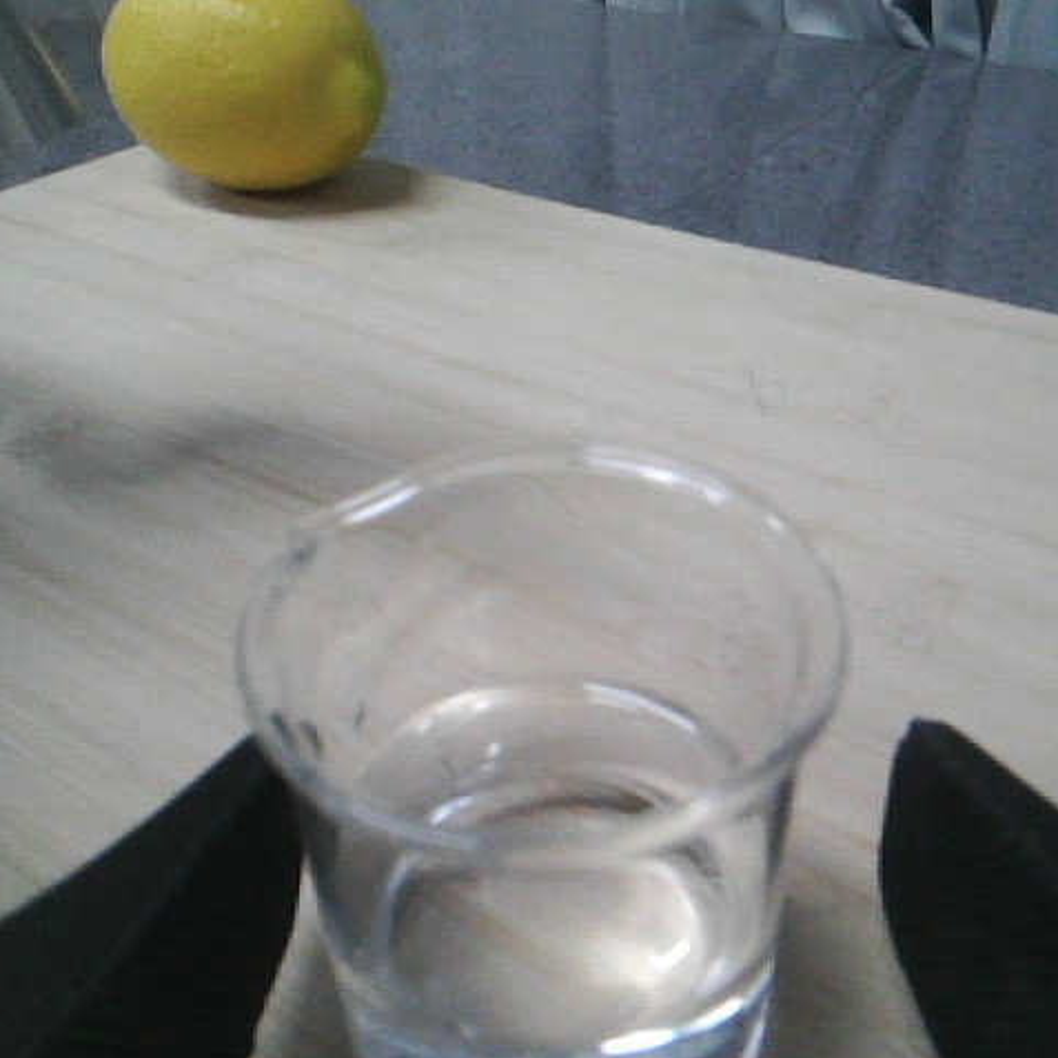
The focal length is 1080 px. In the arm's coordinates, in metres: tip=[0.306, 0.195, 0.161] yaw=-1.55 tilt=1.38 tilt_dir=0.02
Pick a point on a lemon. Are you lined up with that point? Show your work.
Lemon: at (258, 92)
Going straight down, the gripper lands at: (618, 902)
Gap right in the picture ≈ -0.089 m
Gap up in the picture ≈ 0.229 m
Picture right, in the arm's axes = (cos(yaw), sin(yaw)) = (cos(-1.55), sin(-1.55)) = (0.021, -1.000)
Picture up, in the arm's axes = (-sin(yaw), cos(yaw)) = (1.000, 0.021)
Move = gap right × picture right + gap up × picture up = -0.089 × (0.021, -1.000) + 0.229 × (1.000, 0.021) = (0.227, 0.094) m
New position = tip + move = (0.306, 0.195) + (0.227, 0.094) = (0.533, 0.289) m
Length of the move = √(0.227² + 0.094²) = 0.246 m
Lined up (within 0.02 m)? 0.246 ≥ 0.02, so no
